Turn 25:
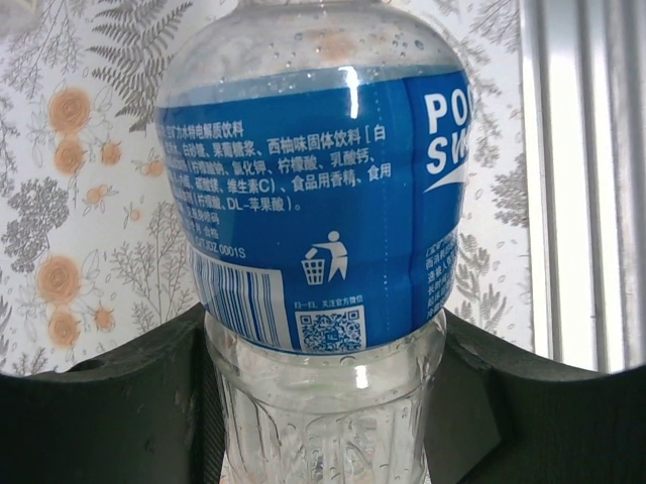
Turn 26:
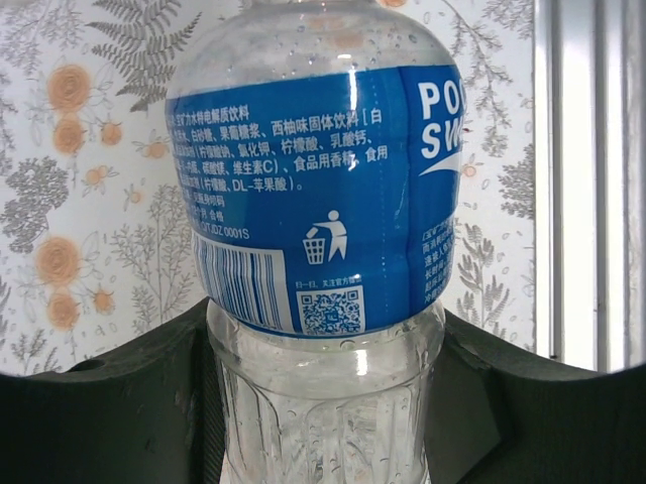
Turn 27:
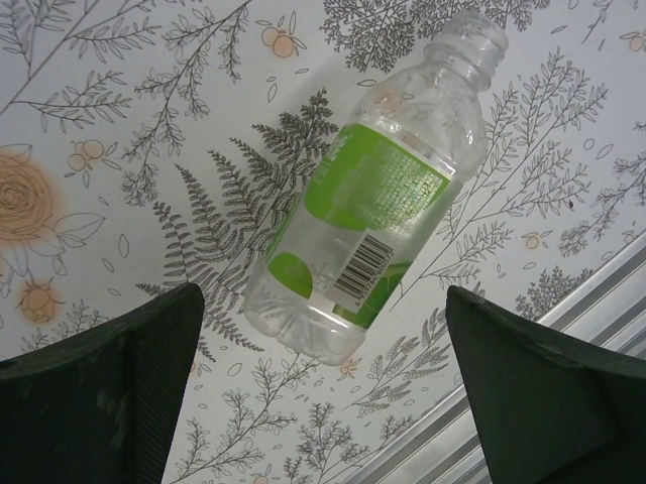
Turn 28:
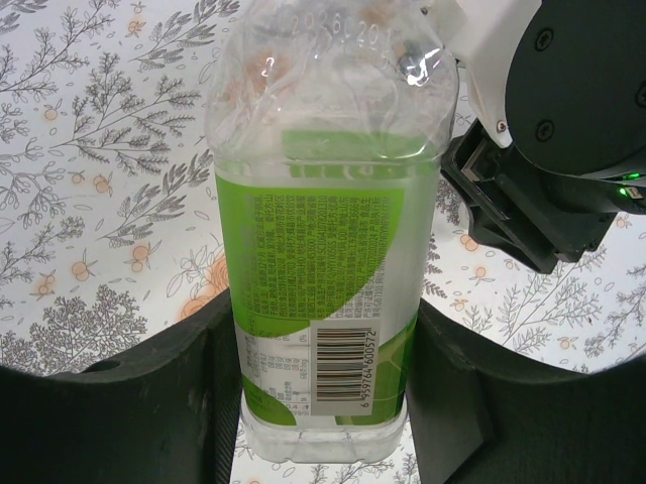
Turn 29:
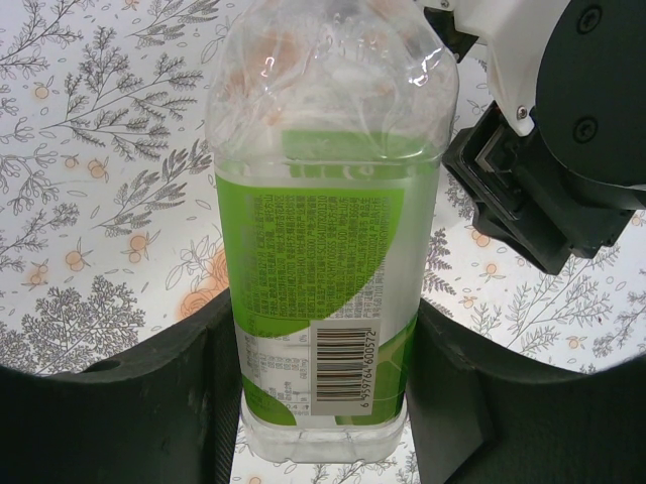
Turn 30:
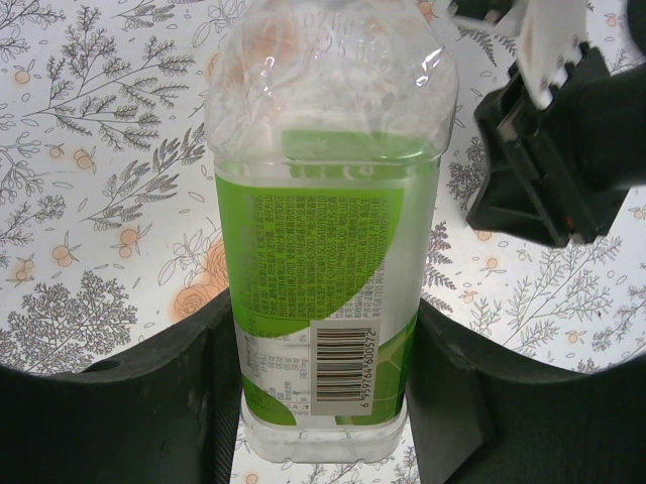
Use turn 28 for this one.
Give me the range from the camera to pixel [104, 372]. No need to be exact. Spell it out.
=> sixty-nine millimetres
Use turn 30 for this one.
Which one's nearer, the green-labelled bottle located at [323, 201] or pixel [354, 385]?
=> the green-labelled bottle located at [323, 201]
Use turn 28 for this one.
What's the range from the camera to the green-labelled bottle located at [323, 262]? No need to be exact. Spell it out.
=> eighty-nine millimetres
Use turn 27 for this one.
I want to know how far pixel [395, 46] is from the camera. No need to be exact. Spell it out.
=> one hundred ninety-seven millimetres
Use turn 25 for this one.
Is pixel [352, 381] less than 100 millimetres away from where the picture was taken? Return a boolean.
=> true
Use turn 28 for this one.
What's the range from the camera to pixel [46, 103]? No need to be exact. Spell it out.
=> three hundred eight millimetres
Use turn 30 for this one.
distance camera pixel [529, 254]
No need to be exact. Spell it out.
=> three hundred eighteen millimetres
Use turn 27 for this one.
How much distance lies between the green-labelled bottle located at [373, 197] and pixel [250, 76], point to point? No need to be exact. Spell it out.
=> ninety-one millimetres
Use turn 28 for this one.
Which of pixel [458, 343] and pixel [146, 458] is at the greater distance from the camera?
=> pixel [458, 343]
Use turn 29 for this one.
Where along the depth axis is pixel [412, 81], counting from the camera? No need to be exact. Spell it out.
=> eighty-one millimetres
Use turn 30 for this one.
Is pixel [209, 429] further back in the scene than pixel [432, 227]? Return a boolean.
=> false
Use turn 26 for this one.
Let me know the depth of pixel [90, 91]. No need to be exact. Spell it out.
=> three hundred thirty millimetres
